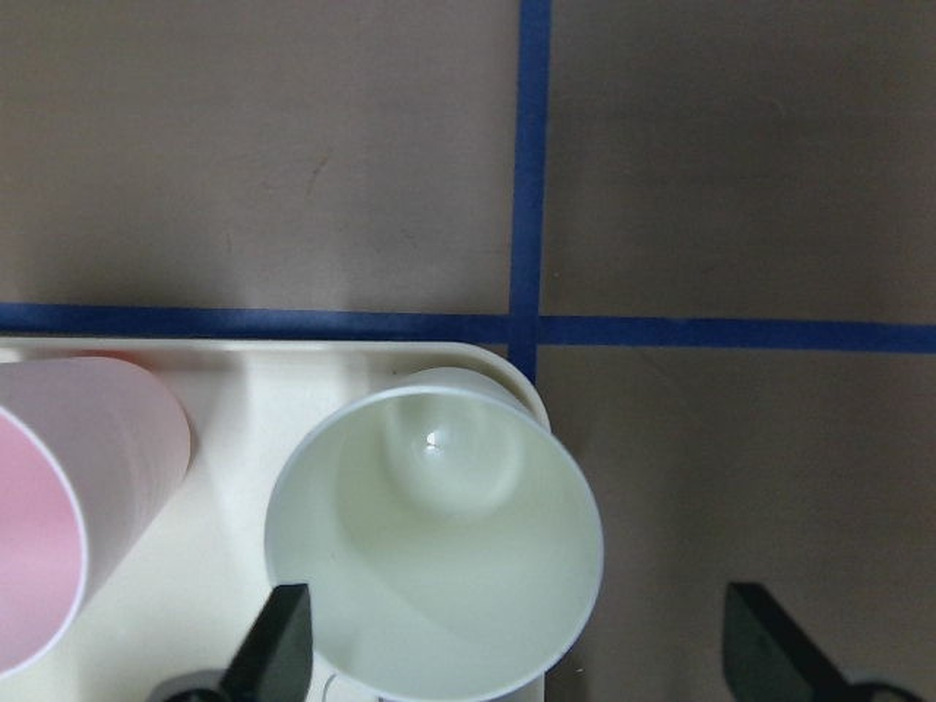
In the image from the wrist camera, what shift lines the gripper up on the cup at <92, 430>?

left: 11.0 centimetres, up: 3.6 centimetres

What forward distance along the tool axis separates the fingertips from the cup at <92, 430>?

1.7 centimetres

